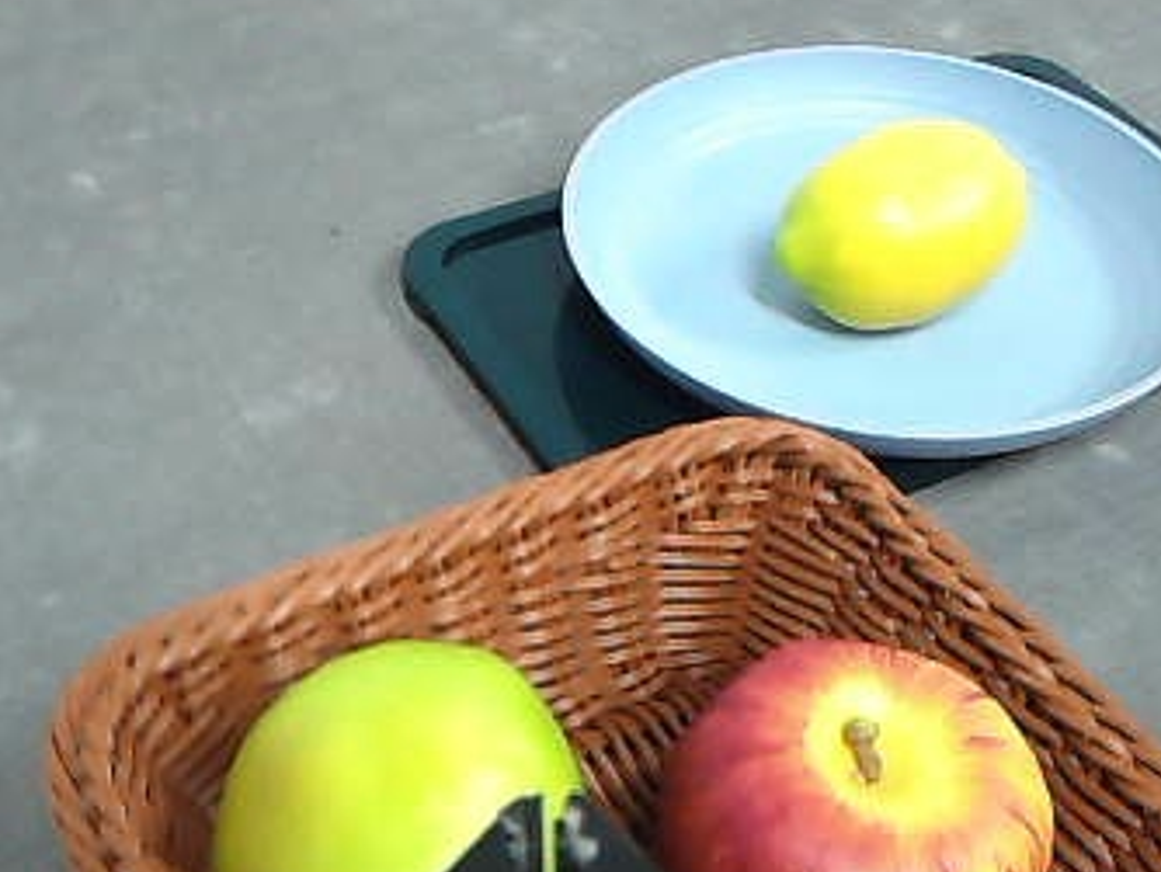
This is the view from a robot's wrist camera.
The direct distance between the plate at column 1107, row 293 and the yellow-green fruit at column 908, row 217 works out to 9.1 centimeters.
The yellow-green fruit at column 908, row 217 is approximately 7.3 centimeters in width.
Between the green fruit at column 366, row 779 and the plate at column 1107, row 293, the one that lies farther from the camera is the plate.
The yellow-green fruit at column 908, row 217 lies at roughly 46.4 centimeters from the camera.
